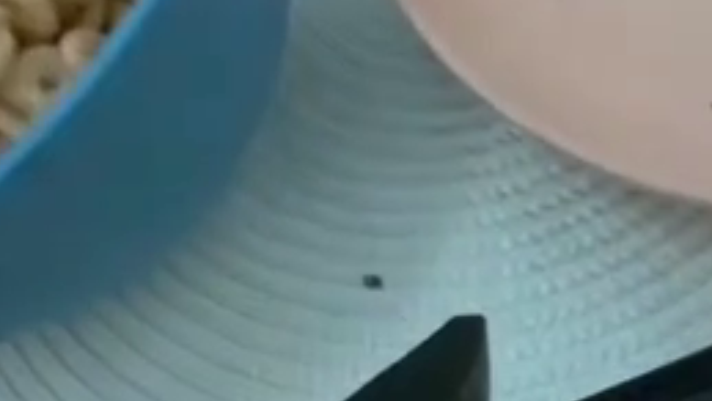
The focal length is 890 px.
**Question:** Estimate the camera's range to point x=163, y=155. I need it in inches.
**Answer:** 5.7 in, roughly.

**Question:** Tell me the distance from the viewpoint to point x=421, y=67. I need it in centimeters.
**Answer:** The depth is 19.3 cm.

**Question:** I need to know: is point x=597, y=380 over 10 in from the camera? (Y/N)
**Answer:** N.

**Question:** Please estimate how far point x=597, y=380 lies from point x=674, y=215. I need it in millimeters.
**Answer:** About 34 mm apart.

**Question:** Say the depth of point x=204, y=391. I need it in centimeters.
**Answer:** Close to 18.1 cm.

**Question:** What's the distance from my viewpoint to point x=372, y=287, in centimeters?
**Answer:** Its depth is about 17.6 cm.

